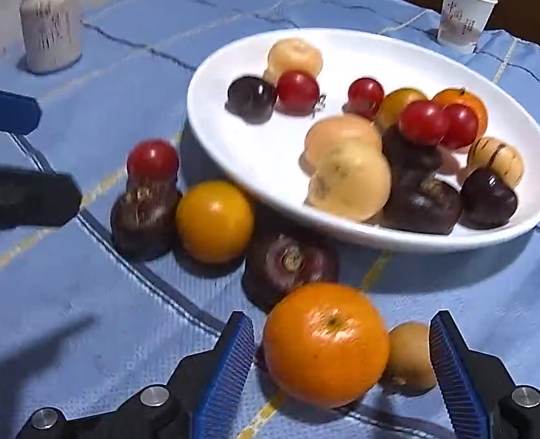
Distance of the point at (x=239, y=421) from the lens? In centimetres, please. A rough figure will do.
14

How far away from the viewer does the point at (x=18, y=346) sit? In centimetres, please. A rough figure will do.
15

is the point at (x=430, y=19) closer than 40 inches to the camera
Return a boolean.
true

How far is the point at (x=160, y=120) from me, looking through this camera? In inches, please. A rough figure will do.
11

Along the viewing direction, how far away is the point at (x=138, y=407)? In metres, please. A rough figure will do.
0.08

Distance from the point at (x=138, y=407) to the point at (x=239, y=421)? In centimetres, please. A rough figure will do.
8

